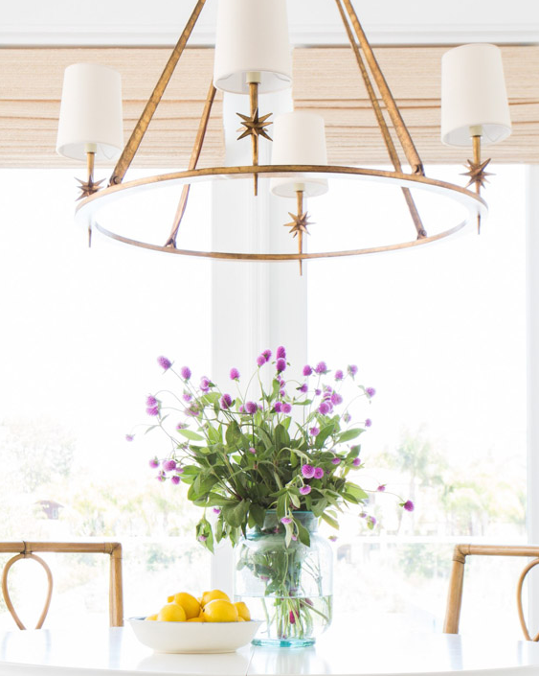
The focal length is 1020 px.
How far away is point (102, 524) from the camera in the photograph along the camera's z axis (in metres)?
3.10

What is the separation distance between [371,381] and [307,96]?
88 centimetres

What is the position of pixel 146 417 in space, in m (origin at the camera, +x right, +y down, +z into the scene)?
(-0.38, 0.25, 3.15)

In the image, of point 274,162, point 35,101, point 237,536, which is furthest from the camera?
point 35,101

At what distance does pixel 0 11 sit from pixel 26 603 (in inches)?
70.0

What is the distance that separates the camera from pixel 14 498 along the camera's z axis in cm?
309

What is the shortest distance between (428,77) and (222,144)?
64 cm

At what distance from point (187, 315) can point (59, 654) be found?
1.71 m

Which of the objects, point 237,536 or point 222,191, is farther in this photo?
point 222,191

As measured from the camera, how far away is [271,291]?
10.3 feet

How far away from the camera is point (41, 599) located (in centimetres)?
310

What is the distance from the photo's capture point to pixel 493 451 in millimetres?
3122

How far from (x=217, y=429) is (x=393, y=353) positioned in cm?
149

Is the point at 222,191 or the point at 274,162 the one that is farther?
the point at 222,191

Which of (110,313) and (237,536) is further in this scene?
(110,313)

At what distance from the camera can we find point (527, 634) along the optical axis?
2.22 meters

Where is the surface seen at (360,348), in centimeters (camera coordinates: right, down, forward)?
(28, 3, 316)

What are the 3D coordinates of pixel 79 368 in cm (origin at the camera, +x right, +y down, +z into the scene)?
(-59, 10, 316)

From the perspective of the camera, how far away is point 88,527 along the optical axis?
10.1 ft

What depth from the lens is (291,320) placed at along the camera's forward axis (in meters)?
3.13

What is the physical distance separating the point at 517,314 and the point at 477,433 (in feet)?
1.29

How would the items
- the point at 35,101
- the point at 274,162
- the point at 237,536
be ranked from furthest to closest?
the point at 35,101, the point at 274,162, the point at 237,536

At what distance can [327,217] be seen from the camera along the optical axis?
3.20 metres
